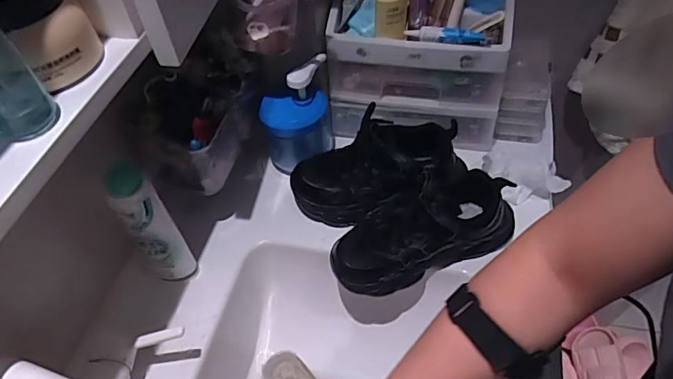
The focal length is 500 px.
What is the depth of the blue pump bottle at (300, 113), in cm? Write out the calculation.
Edges: (324, 53), (286, 173)
Actual span ≈ 16.5 cm
Span in the image = √((324 - 286)² + (173 - 53)²) = 126 px
Depth = focal length · actual span / span in the image = 500 · 16.5 / 126 = 65.5 cm
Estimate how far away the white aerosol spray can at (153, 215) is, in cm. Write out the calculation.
Edges: (111, 166), (186, 279)
Actual span ≈ 14.6 cm
Span in the image = √((186 - 111)² + (279 - 166)²) = 136 px
Depth = focal length · actual span / span in the image = 500 · 14.6 / 136 = 53.7 cm
